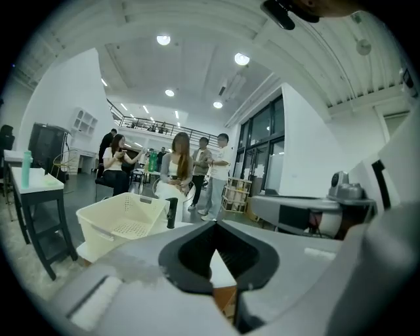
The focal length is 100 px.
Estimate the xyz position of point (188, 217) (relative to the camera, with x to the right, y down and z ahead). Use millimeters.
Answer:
(-467, 841, 1694)

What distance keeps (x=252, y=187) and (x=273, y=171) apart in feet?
3.394

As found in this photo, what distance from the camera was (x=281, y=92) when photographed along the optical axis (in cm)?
270.4

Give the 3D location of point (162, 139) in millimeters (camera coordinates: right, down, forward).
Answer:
(-3014, -1863, 5408)

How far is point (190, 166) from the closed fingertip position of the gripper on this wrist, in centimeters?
121.4

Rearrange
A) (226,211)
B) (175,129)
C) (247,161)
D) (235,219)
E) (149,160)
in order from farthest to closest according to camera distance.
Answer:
(175,129) > (247,161) > (226,211) > (235,219) > (149,160)

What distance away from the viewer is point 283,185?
2.176 meters

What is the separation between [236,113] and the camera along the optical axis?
4.914 meters

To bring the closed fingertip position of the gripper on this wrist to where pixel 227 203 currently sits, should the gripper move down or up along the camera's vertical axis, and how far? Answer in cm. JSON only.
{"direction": "down", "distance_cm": 77.4}

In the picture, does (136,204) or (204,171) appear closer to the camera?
(136,204)

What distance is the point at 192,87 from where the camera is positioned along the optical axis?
4275mm

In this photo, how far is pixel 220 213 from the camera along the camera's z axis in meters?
2.188

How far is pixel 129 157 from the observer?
1428mm

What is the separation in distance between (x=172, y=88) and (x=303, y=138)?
6.412 metres

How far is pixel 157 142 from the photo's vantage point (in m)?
5.365

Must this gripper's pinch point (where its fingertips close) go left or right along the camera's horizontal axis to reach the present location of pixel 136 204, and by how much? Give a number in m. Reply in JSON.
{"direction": "left", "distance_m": 0.444}

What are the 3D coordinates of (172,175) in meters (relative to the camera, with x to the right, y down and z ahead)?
(-0.511, 0.055, 1.173)

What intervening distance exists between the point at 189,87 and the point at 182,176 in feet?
18.396

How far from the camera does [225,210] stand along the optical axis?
2406 millimetres

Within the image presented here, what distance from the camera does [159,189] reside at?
3.289ft

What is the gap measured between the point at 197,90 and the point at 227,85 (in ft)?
5.886

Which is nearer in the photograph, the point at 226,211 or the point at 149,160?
the point at 149,160

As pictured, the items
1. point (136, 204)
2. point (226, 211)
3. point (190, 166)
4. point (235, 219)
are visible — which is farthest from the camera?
point (226, 211)

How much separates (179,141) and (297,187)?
251.2cm

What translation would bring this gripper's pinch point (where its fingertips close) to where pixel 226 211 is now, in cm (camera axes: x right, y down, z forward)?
(32.4, 96.6, 226.5)

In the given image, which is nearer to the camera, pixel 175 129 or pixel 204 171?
pixel 204 171

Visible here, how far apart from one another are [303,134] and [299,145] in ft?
0.964
